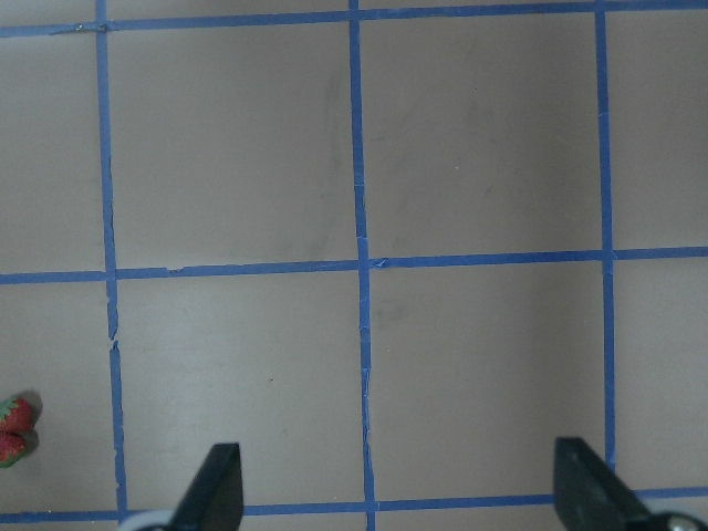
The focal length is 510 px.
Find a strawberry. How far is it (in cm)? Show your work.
Location: (13, 447)
Opposite edges: (13, 434), (13, 462)
Apparent size = 462 - 434 = 28 px
Physical size ~ 2.6 cm
Depth = focal length * physical size / apparent size = 510 * 2.6 / 28 = 47.4 cm
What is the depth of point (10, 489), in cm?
49.5
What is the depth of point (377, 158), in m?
0.491
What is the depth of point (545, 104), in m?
0.490
